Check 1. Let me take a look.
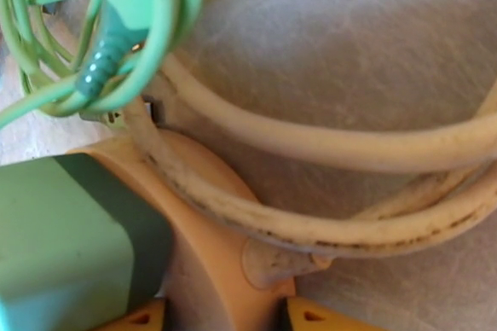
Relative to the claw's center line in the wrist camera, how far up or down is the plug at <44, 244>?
up 3.5 centimeters
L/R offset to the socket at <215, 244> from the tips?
left 0.5 centimeters
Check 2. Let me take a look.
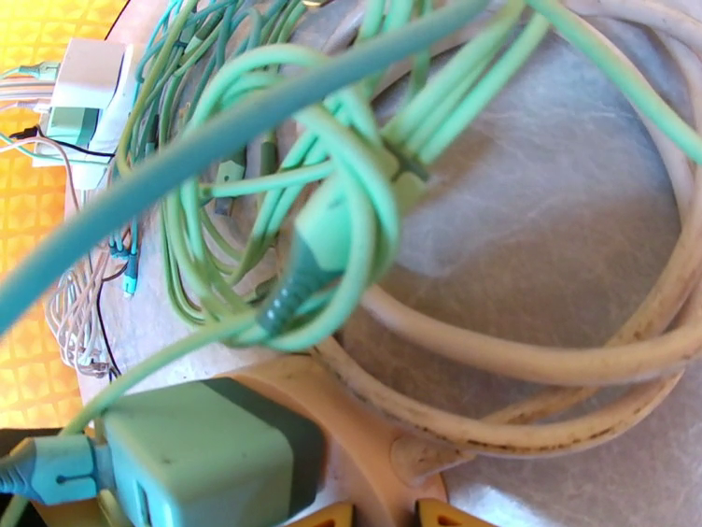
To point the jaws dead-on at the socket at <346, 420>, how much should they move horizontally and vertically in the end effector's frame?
left 1.2 centimeters, up 1.9 centimeters
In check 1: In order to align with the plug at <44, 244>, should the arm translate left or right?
left
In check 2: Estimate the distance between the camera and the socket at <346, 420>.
9.0 centimeters
